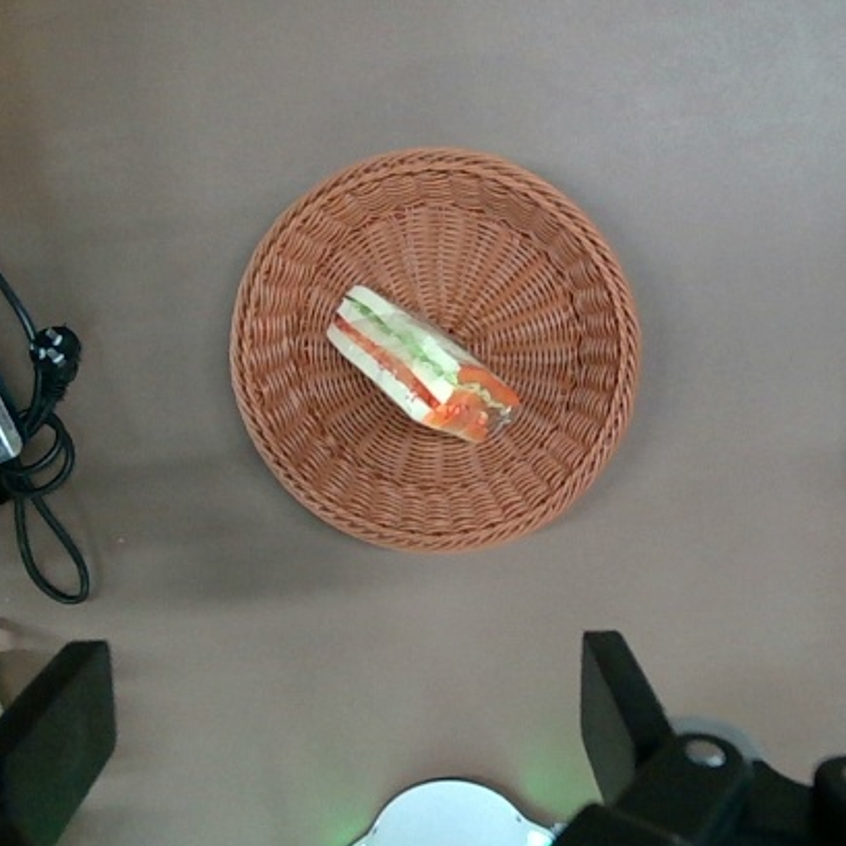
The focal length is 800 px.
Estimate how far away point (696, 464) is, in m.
0.644
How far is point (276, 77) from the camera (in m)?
0.596
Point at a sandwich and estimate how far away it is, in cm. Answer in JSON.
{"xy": [418, 367], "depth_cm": 51.8}
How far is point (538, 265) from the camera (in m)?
0.602
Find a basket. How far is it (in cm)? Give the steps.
Pixel: (307, 468)
Endpoints: (230, 338), (639, 362)
Apparent span = sqrt((639 - 230)^2 + (362 - 338)^2) = 410 px
Real span ≈ 29.3 cm
Depth = focal length * real span / apparent span = 800 * 29.3 / 410 = 57.2 cm
